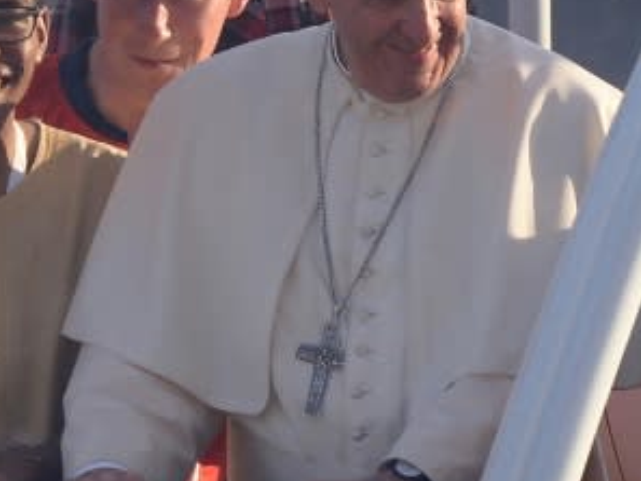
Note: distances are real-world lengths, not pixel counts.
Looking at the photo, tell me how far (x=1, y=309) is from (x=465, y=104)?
2.11 feet

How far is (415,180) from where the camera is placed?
6803 millimetres

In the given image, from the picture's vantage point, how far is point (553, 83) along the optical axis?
6.74 metres

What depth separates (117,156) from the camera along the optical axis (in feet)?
22.9

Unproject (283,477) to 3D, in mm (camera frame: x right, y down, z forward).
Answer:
(-45, 292, 6669)

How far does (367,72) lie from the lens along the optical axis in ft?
22.8

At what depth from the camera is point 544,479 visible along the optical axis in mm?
4673

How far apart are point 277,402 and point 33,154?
0.47 metres

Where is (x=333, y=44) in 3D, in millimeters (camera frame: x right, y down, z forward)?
(17, -261, 7201)

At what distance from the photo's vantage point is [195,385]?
6822 millimetres

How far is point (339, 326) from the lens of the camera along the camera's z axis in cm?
673

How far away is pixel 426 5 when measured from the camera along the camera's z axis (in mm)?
6807

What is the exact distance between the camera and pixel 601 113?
651 cm

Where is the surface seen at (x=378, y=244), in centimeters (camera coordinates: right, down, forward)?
(7, 1, 679)

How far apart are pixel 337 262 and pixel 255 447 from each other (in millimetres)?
255
